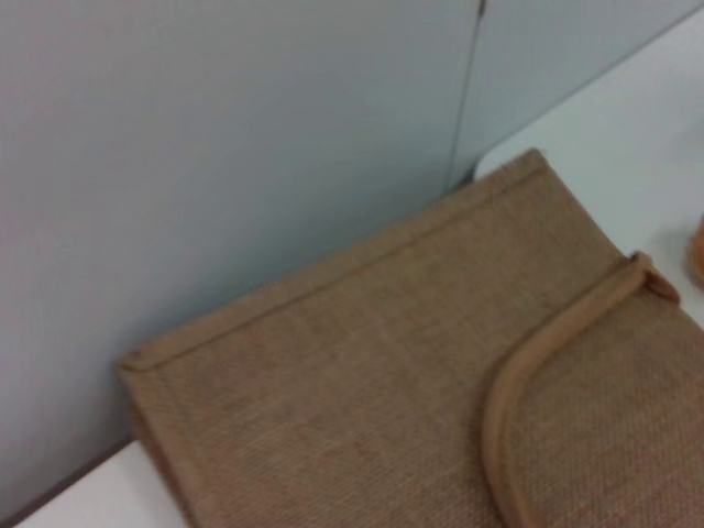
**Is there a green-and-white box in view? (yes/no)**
No.

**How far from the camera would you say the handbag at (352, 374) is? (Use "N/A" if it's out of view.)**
313 mm.

